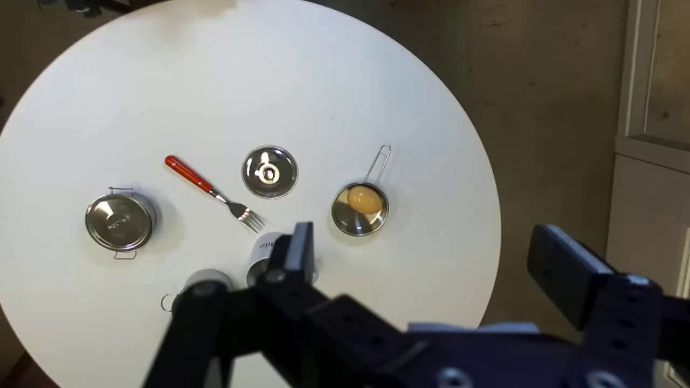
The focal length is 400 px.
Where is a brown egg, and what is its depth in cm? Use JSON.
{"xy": [365, 201], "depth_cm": 65.6}
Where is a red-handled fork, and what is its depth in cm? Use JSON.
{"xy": [248, 217], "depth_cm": 68.1}
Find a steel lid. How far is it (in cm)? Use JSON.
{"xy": [269, 166], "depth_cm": 65.6}
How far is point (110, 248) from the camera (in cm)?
64.4
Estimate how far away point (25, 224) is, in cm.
65.5
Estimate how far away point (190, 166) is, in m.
0.649
